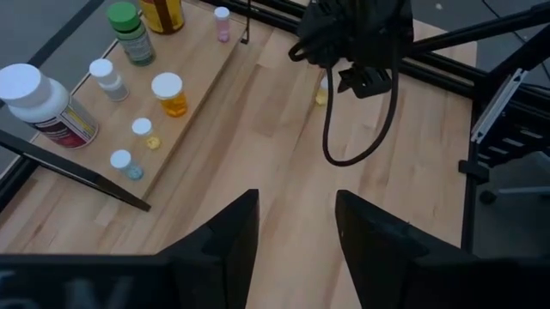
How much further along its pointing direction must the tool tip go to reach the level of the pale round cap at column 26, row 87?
23.2 cm.

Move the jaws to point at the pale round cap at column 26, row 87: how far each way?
Left: 30.3 cm, up: 2.3 cm.

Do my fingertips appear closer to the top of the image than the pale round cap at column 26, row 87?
No.

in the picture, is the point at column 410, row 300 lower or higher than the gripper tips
Lower.

